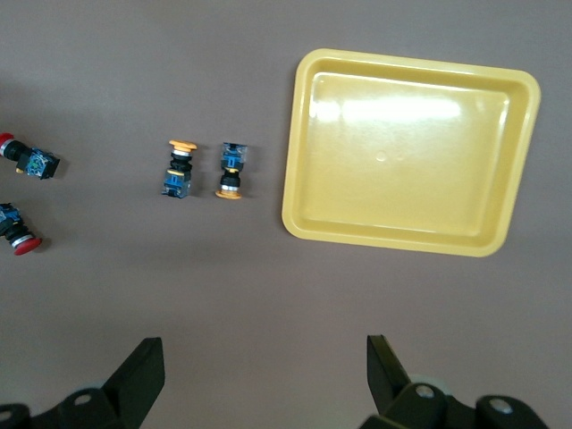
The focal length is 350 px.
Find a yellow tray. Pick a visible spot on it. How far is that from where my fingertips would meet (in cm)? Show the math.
Where the fingertips would meet: pixel (265, 341), depth ≈ 16.4 cm
Yellow tray: pixel (412, 231), depth ≈ 53.1 cm
Forward = object depth − fingertip depth = 53.1 − 16.4 = 36.7 cm
Right of the fingertips ≈ 20.2 cm
Down from the fingertips ≈ -3.5 cm
Total distance = √(forward² + right² + down²) = √(36.7² + 20.2² + (-3.5)²) = 42.0 cm
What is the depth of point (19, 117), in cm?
51.2
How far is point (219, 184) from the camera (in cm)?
52.7
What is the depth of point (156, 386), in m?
0.14
